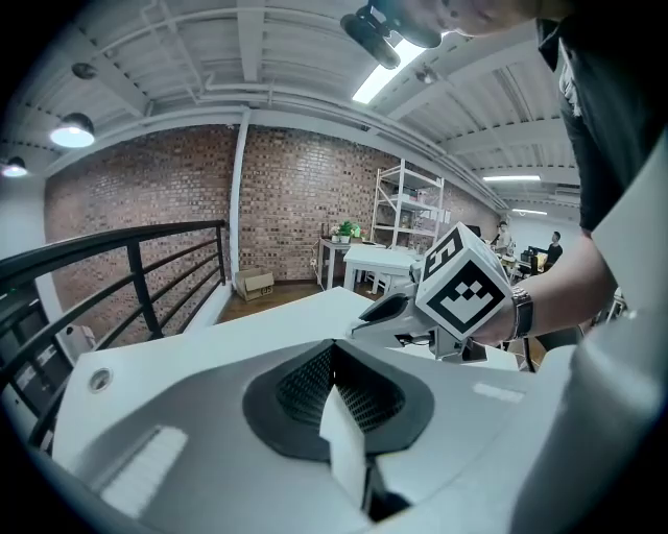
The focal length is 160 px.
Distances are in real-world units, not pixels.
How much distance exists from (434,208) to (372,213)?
1049 millimetres

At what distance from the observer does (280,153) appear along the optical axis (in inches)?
73.12

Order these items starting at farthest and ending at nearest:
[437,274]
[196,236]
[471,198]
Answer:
1. [471,198]
2. [196,236]
3. [437,274]

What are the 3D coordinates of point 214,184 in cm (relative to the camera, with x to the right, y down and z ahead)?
(-160.9, -107.6, 165.8)

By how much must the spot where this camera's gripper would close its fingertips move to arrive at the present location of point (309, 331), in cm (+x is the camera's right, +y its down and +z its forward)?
(-6.7, 9.7, 22.9)

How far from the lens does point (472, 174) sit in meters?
2.69

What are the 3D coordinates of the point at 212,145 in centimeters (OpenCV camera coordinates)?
(-165.1, -160.5, 148.4)

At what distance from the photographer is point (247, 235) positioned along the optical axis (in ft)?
6.58

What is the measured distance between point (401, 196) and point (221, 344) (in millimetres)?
2253

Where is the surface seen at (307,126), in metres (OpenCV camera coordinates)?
(-0.406, -1.990, 1.822)

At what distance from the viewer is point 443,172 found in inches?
113.07

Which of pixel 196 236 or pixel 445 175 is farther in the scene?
pixel 445 175

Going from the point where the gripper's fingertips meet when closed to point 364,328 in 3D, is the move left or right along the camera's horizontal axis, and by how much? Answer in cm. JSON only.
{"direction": "right", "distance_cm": 3.1}

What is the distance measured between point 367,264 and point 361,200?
68.28 inches

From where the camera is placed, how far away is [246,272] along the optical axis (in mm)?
1962

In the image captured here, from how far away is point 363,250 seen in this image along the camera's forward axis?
4.894ft

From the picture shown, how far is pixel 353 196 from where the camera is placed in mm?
2392

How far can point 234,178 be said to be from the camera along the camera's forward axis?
5.356ft

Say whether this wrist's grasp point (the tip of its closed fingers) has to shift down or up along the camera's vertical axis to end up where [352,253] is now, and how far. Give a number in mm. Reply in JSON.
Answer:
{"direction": "up", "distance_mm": 144}

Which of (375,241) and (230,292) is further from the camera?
(375,241)

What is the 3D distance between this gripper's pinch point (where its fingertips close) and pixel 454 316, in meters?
0.10

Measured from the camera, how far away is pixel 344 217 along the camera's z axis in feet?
8.01

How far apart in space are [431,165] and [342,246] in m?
2.83

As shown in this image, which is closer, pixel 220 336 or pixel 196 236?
pixel 220 336

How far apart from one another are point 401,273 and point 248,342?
1.03 meters

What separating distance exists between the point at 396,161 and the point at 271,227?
245.0cm

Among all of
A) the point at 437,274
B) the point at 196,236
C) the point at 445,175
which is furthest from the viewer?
the point at 445,175
